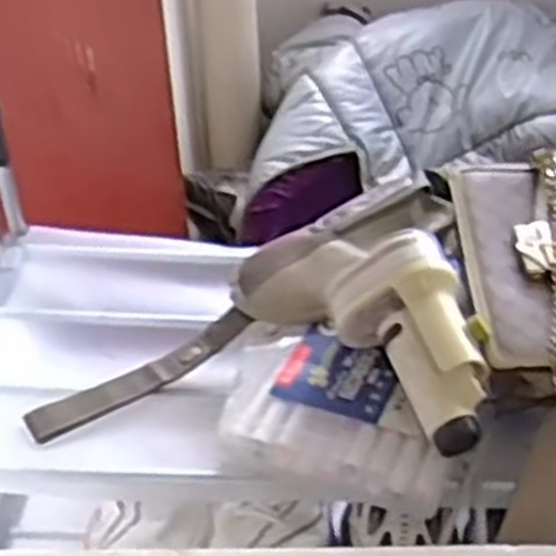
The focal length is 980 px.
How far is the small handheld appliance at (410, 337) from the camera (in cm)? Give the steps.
Edges: (339, 275), (480, 437)
Real size ≈ 14.8 cm
Size in the image = √((480 - 339)² + (437 - 275)²) = 215 px
Depth = focal length · real size / size in the image = 980 · 14.8 / 215 = 67.5 cm
